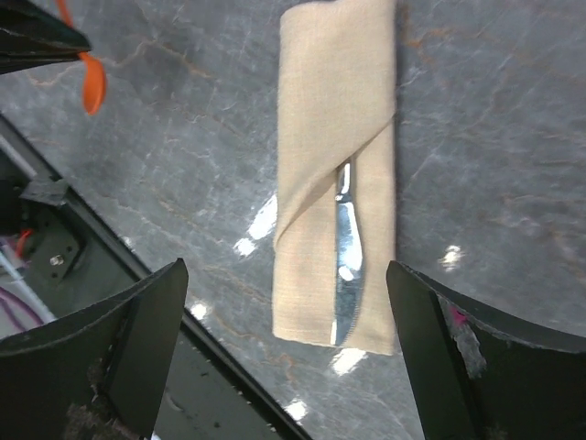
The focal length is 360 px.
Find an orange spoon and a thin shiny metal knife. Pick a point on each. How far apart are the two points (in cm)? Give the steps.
Orange spoon: pixel (94, 82), depth ≈ 30.5 cm
Thin shiny metal knife: pixel (349, 245), depth ≈ 26.1 cm
Difference across the image ≈ 25.1 cm
Depth difference = 30.5 - 26.1 = 4.4 cm
Straight-line distance = √(difference across the image² + depth difference²) = √(25.1² + 4.4²) = 25.5 cm
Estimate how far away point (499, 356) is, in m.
0.070
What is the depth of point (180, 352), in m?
0.353
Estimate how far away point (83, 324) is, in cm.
8.5
